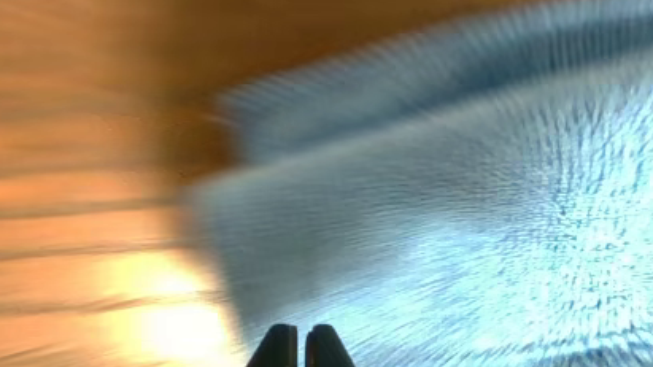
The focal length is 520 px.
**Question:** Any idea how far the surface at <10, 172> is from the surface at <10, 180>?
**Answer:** 0.2 centimetres

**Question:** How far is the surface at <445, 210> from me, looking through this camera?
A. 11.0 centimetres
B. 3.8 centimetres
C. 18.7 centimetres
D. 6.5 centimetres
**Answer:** A

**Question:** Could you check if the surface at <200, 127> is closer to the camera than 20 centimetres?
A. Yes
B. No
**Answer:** A

